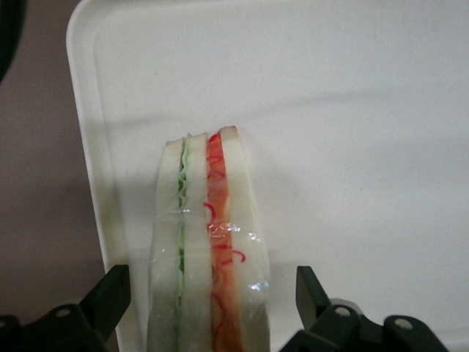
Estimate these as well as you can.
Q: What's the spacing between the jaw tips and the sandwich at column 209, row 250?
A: about 37 mm
